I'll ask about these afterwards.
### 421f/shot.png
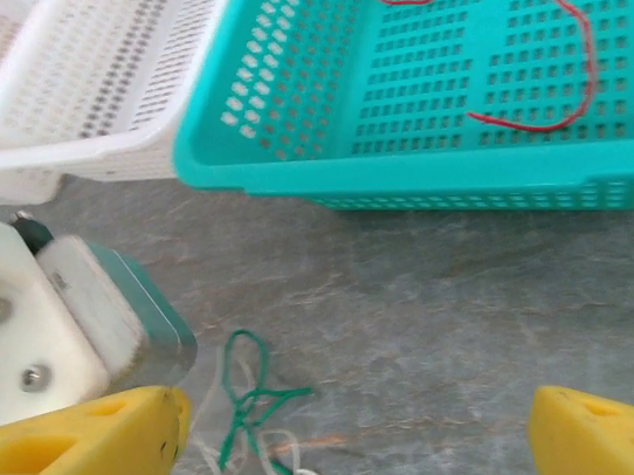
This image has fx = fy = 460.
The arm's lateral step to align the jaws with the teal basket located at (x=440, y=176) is 3.2 cm to the right.
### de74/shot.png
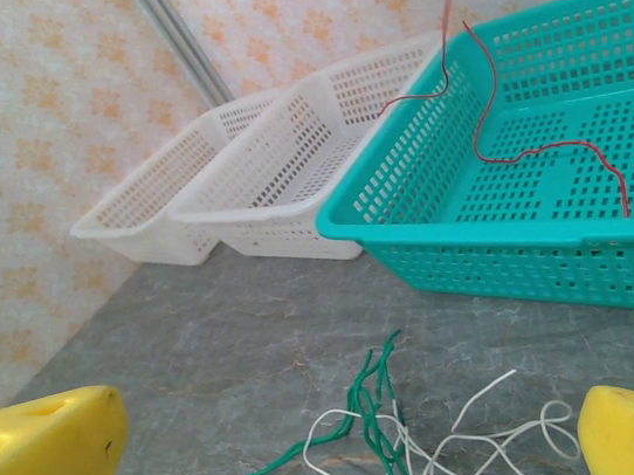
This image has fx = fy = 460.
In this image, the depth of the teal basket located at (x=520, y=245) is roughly 24.4 cm.
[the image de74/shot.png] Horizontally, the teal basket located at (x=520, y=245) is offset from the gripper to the right.
